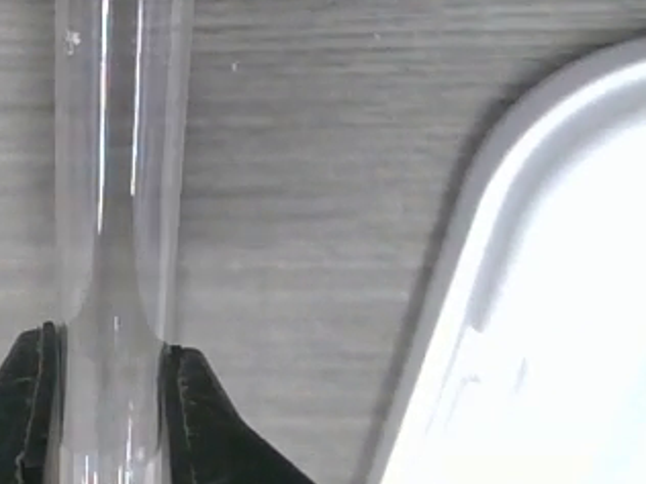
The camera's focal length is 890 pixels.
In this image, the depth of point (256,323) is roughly 179 mm.
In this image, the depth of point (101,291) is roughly 174 mm.
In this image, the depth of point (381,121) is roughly 164 mm.
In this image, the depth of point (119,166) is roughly 163 mm.
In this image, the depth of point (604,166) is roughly 162 mm.
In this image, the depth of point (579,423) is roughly 184 mm.
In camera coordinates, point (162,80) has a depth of 158 mm.
